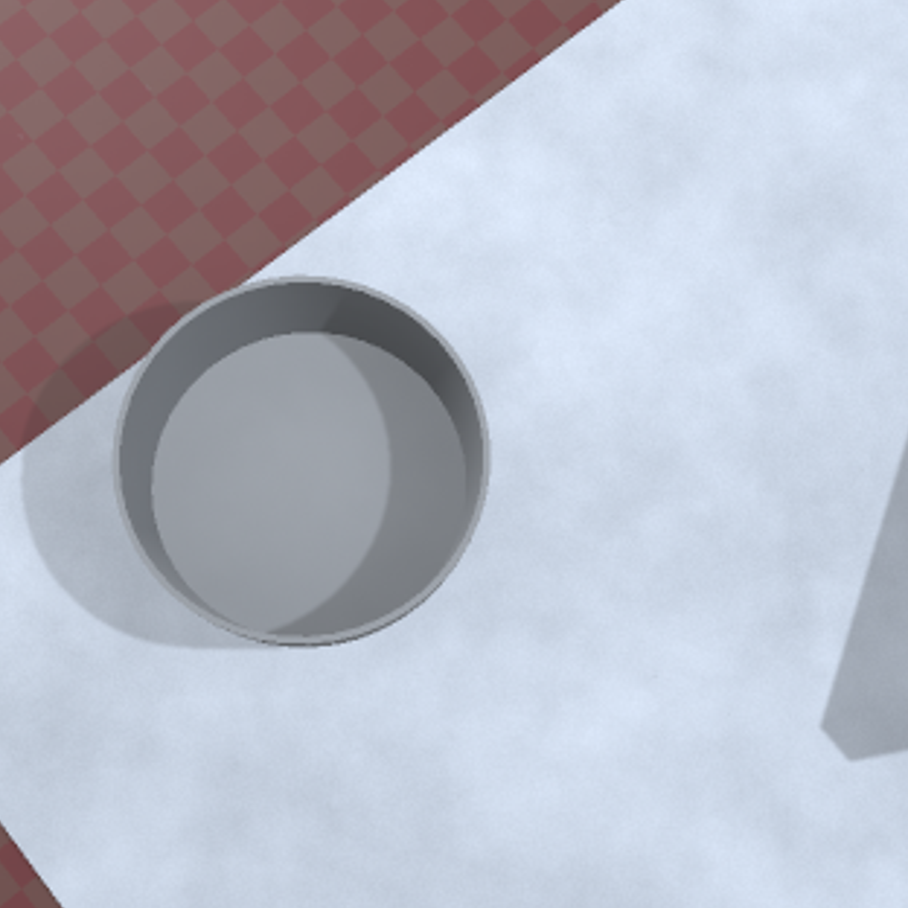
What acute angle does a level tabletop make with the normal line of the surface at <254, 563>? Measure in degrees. 90
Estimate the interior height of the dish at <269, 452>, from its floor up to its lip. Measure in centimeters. 3.5
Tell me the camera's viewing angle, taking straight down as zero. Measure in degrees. 14
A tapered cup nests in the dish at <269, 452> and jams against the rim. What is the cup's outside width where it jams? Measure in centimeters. 10.2
